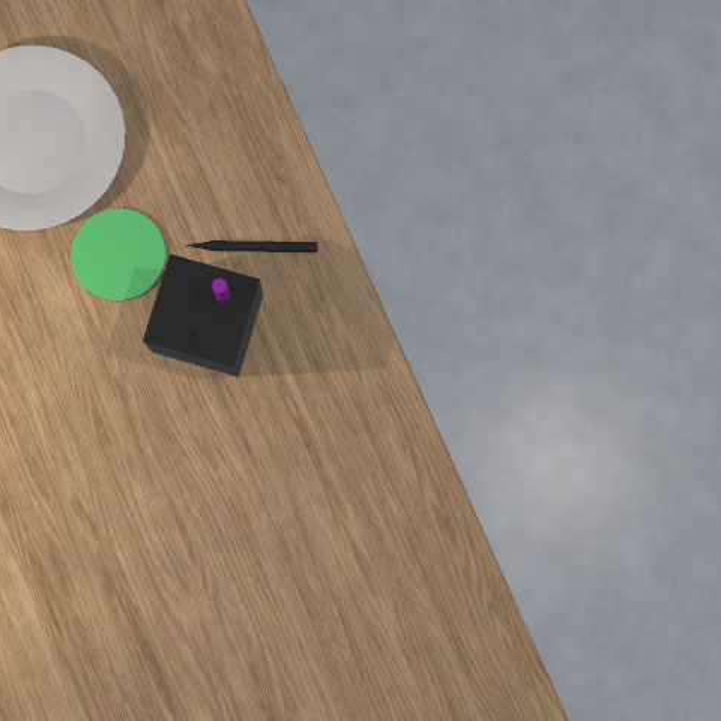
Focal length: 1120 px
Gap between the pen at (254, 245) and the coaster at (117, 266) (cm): 2 cm
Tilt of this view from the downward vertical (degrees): 9 deg
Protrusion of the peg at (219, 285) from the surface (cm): 4 cm
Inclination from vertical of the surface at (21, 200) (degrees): 70 deg
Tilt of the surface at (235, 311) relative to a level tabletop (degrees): 0 deg
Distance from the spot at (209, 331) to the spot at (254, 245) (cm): 13 cm
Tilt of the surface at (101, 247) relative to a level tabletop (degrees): 0 deg
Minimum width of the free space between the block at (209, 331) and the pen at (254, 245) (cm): 3 cm
